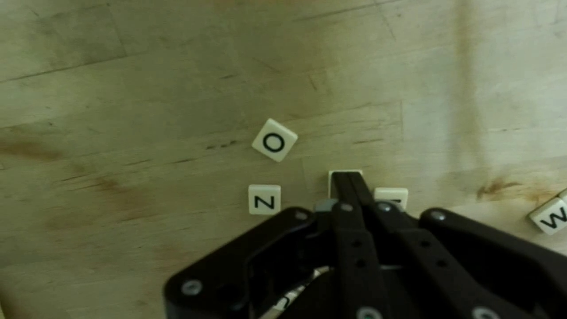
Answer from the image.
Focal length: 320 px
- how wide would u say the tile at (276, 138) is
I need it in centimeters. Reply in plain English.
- Close to 1.9 centimetres.
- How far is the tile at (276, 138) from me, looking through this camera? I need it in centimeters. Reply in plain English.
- Somewhere near 17.3 centimetres.
